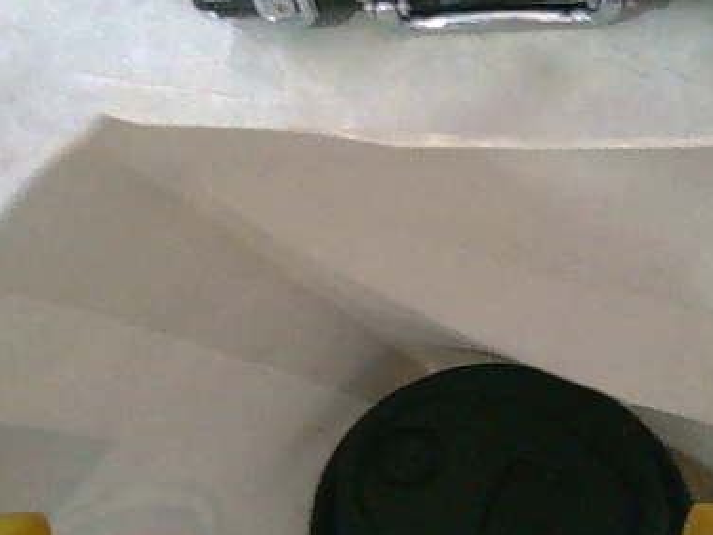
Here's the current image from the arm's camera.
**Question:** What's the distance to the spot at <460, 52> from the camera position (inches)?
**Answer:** Approximately 13.9 inches

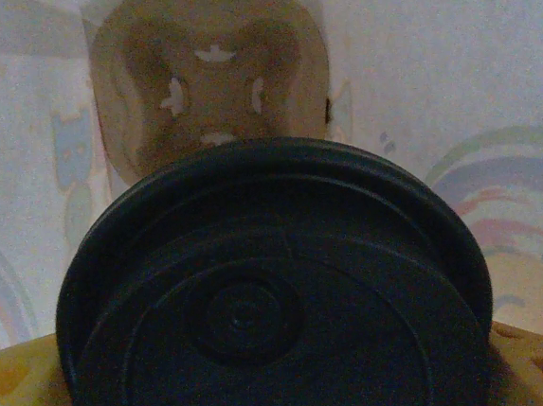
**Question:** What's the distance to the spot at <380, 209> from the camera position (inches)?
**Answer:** Approximately 2.6 inches

